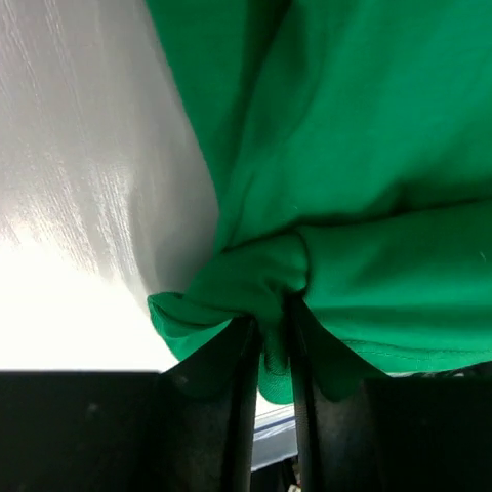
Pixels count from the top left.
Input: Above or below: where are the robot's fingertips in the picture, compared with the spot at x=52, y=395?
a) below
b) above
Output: b) above
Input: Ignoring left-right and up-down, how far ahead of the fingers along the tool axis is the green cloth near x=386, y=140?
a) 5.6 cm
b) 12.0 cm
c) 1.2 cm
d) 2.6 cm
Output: c) 1.2 cm
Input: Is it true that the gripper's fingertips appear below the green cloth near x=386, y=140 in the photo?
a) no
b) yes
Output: b) yes
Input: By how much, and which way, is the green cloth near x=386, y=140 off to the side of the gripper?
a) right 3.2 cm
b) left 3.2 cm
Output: a) right 3.2 cm
